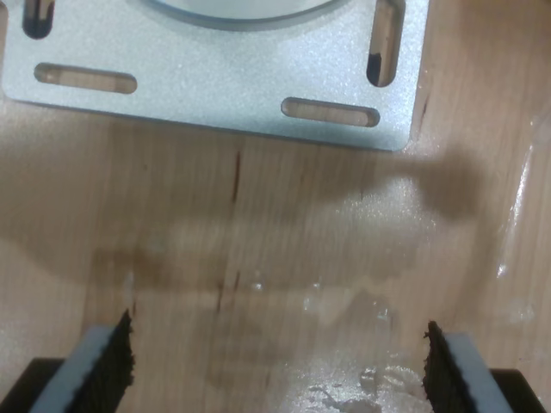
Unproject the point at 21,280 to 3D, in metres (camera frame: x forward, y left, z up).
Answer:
(0.163, 0.081, -0.024)

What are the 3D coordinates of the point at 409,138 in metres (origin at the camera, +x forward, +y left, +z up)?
(0.166, -0.040, 0.021)

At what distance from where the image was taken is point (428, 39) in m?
0.16

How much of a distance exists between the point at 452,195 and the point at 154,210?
0.09 metres

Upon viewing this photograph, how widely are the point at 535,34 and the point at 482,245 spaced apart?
0.07m

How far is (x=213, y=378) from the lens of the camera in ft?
0.56

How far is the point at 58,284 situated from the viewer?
6.45 inches

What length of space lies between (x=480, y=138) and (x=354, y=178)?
0.04m

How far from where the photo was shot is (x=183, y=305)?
0.17 metres

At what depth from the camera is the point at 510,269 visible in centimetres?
17.3

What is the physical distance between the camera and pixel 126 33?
0.15 meters

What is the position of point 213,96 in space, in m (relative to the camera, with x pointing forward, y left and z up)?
(0.156, 0.020, 0.032)

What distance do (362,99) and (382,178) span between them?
2.6cm

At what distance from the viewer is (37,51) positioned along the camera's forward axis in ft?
0.49

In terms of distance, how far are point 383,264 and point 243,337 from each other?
0.167ft

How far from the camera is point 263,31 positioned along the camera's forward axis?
6.06 inches

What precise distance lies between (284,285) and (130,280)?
0.159 ft

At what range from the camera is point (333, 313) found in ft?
0.56
